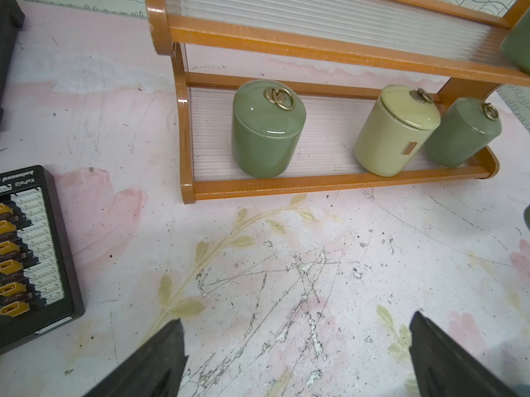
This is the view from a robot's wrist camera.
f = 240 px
Operator: Give me the width of the sage green canister near (270,110), please.
Robot: The sage green canister near (270,110) is approximately 6.9cm in width.
